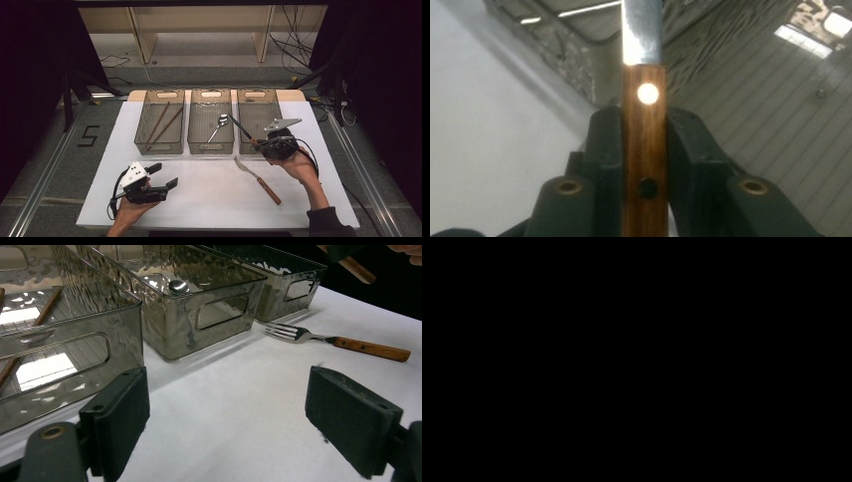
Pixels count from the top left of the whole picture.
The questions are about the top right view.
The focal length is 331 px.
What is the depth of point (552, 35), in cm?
20.4
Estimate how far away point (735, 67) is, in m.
0.253
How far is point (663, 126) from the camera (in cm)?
8.6
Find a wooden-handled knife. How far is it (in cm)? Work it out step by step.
Position in the image: (641, 117)
Opposite edges: (623, 110), (666, 110)
Size in pixels = 666 - 623 = 43 px
Real size ≈ 1.1 cm
Distance = focal length * real size / size in pixels = 331 * 1.1 / 43 = 8.5 cm
